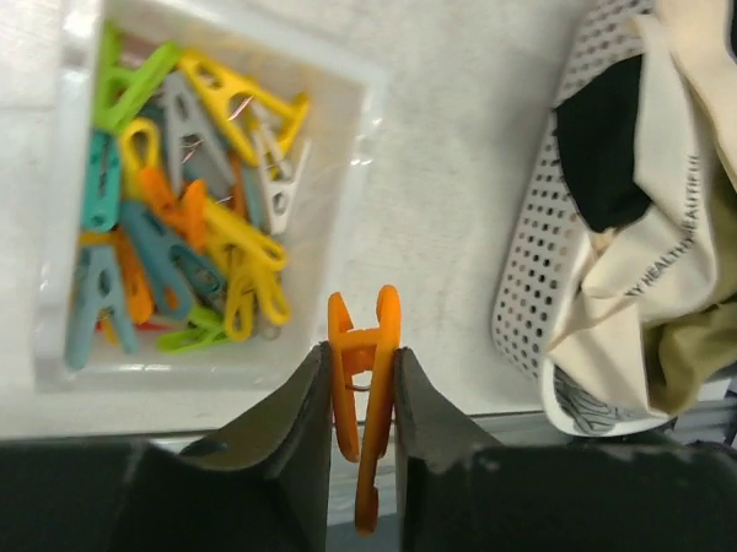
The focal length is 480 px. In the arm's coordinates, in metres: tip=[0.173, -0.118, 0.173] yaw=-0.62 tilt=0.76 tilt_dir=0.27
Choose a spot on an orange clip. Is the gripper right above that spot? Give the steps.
Orange clip: pixel (183, 215)
Spot straight below the gripper: (370, 355)
Offset right in the image ≈ -0.034 m
Offset up in the image ≈ 0.030 m
Image right, in the arm's axes = (cos(yaw), sin(yaw)) = (cos(-0.62), sin(-0.62)) = (0.814, -0.581)
Image up, in the arm's axes = (-sin(yaw), cos(yaw)) = (0.581, 0.814)
Move = offset right × image right + offset up × image up = -0.034 × (0.814, -0.581) + 0.030 × (0.581, 0.814) = (-0.010, 0.044) m
Target = tip + move = (0.173, -0.118) + (-0.010, 0.044) = (0.163, -0.074) m
Length of the move = √((-0.010)² + 0.044²) = 0.045 m
Lined up (within 0.02 m)? 0.045 ≥ 0.02, so no
